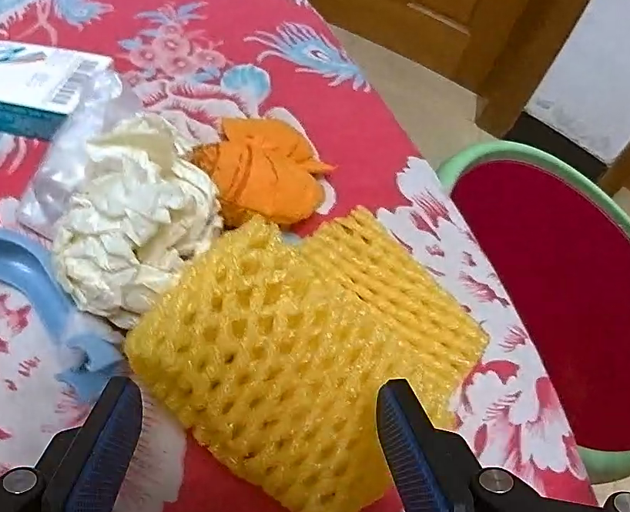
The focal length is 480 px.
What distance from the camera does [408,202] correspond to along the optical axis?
0.757 ft

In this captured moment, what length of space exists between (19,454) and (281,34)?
28.7 centimetres

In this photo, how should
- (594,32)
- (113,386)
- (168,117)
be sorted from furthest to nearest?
(594,32)
(168,117)
(113,386)

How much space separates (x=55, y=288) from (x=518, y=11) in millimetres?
1546

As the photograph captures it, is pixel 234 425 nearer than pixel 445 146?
Yes

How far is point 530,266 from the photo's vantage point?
0.414 meters

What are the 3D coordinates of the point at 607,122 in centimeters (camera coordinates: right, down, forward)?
(89.5, -40.2, 120.4)

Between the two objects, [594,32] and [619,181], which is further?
[619,181]

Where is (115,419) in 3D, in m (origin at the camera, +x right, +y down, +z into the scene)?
(-0.042, 0.035, 0.092)

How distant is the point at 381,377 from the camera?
0.129 meters

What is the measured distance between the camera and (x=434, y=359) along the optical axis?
0.158m

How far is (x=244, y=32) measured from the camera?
286mm

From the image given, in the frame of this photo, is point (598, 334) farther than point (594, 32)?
No

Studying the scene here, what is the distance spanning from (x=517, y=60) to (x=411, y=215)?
1.261 metres

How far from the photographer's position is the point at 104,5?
10.60 inches

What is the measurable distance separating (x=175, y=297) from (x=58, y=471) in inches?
2.20

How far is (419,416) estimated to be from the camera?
0.100m

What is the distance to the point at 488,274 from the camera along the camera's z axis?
0.218 m

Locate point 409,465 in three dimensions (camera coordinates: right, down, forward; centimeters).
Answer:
(2.0, 4.3, 9.1)

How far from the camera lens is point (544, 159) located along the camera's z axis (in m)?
0.342

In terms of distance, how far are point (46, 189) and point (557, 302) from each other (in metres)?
0.431

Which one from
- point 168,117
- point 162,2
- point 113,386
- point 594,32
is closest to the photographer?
point 113,386
